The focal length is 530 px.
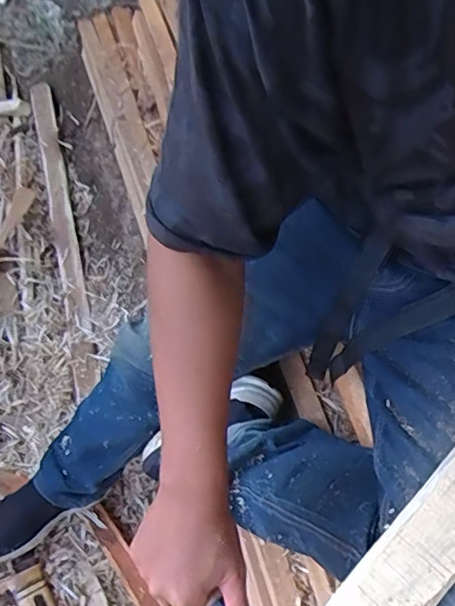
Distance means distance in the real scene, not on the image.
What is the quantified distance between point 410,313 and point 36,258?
100.3 centimetres

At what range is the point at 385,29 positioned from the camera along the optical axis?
0.243 metres

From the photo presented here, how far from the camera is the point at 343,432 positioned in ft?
2.235

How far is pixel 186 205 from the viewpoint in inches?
14.31

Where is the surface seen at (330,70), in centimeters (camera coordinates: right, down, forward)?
(4.9, -10.8, 26.0)

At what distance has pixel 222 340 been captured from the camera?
16.30 inches

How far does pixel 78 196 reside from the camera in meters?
1.326

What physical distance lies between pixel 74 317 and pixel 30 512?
1.425 feet

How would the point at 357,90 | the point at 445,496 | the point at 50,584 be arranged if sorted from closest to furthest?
the point at 357,90 → the point at 445,496 → the point at 50,584

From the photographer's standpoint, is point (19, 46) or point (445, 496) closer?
point (445, 496)

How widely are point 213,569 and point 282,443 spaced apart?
0.236 meters

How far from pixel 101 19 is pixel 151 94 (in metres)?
0.308

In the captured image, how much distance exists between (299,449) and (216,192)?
0.370 metres

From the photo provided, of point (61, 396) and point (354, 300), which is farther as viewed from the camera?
point (61, 396)

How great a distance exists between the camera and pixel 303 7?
24.1 cm

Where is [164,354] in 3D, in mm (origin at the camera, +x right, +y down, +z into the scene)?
(-48, 41, 408)

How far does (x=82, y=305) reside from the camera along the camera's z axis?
1.198 meters

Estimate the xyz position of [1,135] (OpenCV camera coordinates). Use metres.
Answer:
(-0.572, -0.419, 1.442)

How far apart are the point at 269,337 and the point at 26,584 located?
683mm

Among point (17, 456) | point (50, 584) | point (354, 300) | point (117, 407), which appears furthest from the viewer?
point (17, 456)

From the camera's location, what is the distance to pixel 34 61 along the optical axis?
5.003 feet

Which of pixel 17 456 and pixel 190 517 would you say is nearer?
pixel 190 517

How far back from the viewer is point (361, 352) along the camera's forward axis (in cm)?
50.8
